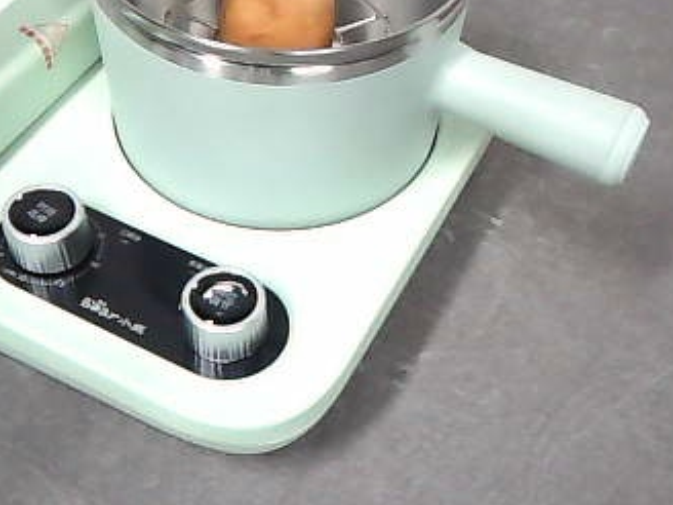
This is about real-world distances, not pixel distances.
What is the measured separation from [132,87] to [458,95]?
5.14 inches

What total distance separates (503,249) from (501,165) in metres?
0.060

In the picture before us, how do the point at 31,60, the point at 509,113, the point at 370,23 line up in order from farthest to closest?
the point at 370,23 → the point at 31,60 → the point at 509,113

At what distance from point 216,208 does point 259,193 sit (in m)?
0.023

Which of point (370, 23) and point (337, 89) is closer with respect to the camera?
point (337, 89)

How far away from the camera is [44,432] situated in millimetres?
391

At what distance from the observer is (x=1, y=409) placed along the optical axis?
0.396m

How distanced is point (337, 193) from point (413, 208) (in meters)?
0.042

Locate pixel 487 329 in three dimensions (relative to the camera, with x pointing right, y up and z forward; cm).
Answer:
(7.2, -3.7, 44.5)

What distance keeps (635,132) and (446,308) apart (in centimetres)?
12.9

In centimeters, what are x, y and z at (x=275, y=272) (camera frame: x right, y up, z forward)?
(-2.5, -0.8, 38.7)

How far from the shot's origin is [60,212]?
0.371 meters

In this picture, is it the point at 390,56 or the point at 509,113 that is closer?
the point at 390,56

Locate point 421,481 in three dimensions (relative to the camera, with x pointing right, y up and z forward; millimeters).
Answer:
(37, -98, 390)

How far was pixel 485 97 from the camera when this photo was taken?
37.8 cm

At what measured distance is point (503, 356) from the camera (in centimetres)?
43.5

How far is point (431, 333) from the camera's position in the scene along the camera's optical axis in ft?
1.445

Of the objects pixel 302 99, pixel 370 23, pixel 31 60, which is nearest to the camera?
pixel 302 99

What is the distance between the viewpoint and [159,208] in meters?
0.404

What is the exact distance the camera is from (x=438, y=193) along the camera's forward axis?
1.389 ft

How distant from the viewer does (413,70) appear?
0.362m

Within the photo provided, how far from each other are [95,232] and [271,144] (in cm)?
8.8

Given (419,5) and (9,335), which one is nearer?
(9,335)
